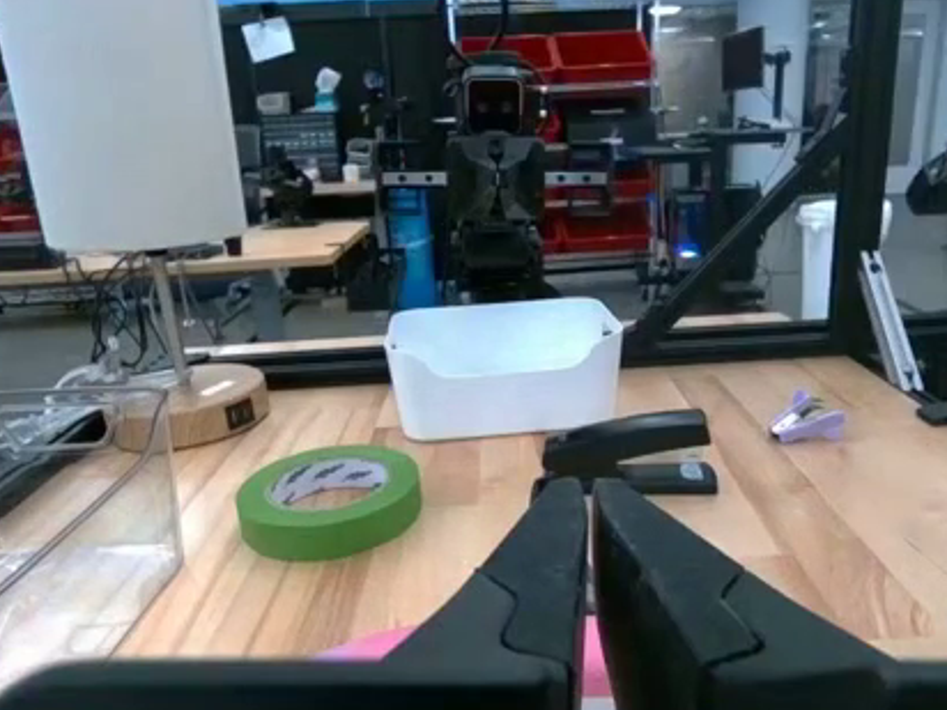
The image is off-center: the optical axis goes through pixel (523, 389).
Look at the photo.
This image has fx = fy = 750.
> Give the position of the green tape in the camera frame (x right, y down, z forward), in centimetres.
(-14.5, 8.7, 45.1)
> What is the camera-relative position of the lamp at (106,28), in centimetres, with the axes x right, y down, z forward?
(-29.4, -25.5, 52.1)
